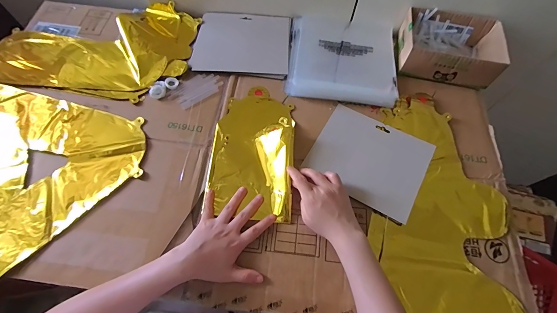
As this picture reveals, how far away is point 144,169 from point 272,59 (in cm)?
34.7

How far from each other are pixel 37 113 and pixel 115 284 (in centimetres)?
37.5

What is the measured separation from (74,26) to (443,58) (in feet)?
2.568

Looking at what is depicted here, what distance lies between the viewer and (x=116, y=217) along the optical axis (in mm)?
470

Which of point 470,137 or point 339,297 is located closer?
point 339,297

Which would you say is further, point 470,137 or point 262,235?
point 470,137

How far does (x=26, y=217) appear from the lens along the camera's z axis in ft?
1.517

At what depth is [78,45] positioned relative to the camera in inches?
24.39

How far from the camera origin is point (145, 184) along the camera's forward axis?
49.1cm

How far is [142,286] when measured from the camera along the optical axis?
0.377m

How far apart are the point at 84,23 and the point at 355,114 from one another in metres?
0.635

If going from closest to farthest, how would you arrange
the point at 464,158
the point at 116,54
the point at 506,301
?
the point at 506,301 → the point at 464,158 → the point at 116,54

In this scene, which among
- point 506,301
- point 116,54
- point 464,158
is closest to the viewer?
point 506,301

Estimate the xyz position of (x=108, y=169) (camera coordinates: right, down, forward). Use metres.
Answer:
(-0.288, 0.022, 0.489)

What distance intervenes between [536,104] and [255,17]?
1.491 meters

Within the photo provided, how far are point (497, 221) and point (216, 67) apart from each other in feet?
1.917

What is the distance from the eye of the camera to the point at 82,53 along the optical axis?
0.604 metres

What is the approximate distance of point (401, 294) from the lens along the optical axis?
427 mm

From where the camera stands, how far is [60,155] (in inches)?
19.73

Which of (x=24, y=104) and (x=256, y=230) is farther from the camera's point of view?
(x=24, y=104)

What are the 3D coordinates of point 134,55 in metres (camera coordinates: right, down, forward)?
(-0.293, -0.205, 0.586)

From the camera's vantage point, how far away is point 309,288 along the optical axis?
0.432m

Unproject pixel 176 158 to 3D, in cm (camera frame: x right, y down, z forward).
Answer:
(-18.2, 0.3, 51.3)
